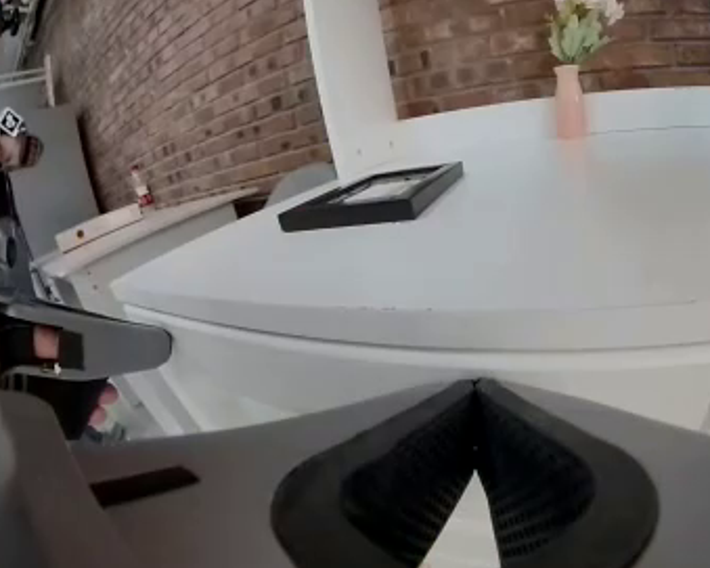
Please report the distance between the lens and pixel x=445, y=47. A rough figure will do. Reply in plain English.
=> Pixel x=445, y=47 appears at a camera distance of 0.57 metres.
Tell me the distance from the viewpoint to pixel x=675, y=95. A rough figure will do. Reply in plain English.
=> The z-distance from the camera to pixel x=675, y=95 is 0.31 metres.
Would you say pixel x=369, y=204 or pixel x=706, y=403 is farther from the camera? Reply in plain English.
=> Ranking pixel x=369, y=204 and pixel x=706, y=403 by depth, the farther comes out as pixel x=369, y=204.
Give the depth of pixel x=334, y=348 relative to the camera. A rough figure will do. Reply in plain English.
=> From where the picture was taken, pixel x=334, y=348 is about 0.13 metres away.
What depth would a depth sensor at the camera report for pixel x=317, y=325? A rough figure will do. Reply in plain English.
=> The image puts pixel x=317, y=325 at a depth of 0.13 metres.
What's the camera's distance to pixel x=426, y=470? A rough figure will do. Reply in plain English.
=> Measured from the camera, pixel x=426, y=470 is 0.09 metres away.
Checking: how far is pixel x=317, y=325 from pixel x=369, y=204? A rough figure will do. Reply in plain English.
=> Pixel x=317, y=325 and pixel x=369, y=204 are 0.10 metres apart.
